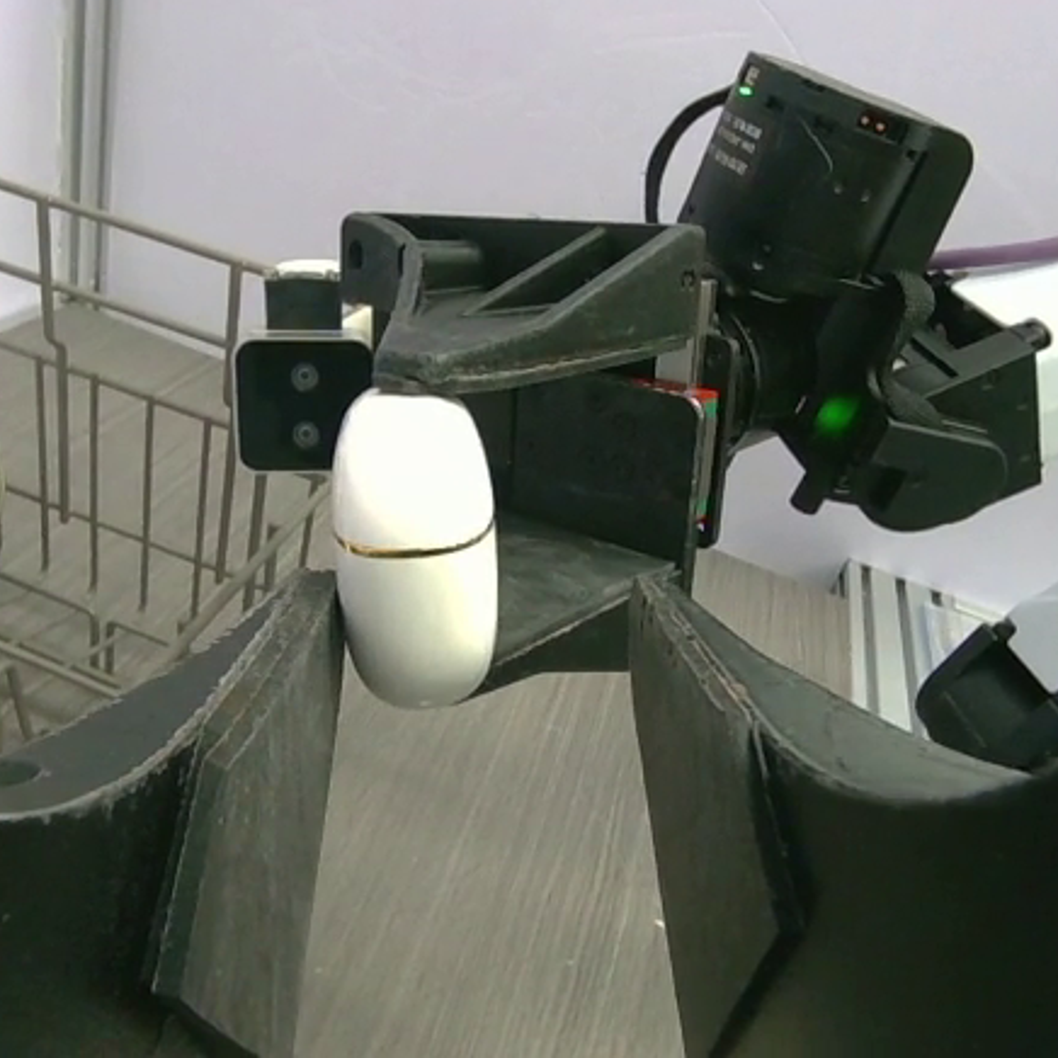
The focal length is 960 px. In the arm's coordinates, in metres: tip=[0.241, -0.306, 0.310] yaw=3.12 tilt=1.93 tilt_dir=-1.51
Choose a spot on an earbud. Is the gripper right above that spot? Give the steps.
Earbud: pixel (413, 476)
Going straight down, the gripper lands: below the image
Offset right in the image ≈ -0.016 m
Offset up in the image ≈ -0.010 m, after correcting for the viewing angle (in raw pixels, the point is above the landing spot)
Image right, in the arm's axes = (cos(yaw), sin(yaw)) = (cos(3.12), sin(3.12)) = (-1.000, 0.022)
Image up, in the arm's axes = (-sin(yaw), cos(yaw)) = (-0.022, -1.000)
Move = offset right × image right + offset up × image up = -0.016 × (-1.000, 0.022) + (-0.010) × (-0.022, -1.000) = (0.016, 0.010) m
New position = tip + move = (0.241, -0.306) + (0.016, 0.010) = (0.257, -0.296) m
Length of the move = √(0.016² + 0.010²) = 0.019 m
Lined up (within 0.02 m)? 0.019 < 0.02, so yes
